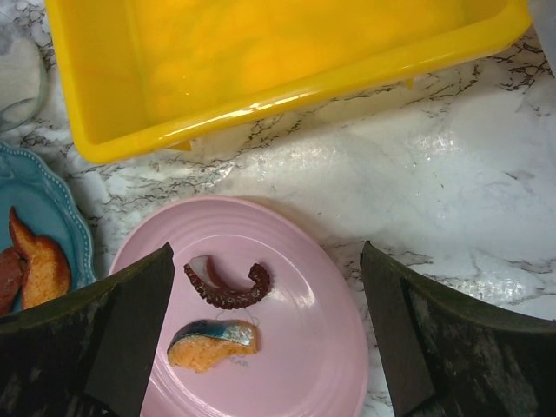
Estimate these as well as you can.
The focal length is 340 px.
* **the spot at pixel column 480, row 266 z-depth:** 19.8cm
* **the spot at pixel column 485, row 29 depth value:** 13.5cm
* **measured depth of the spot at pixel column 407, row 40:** 19.7cm
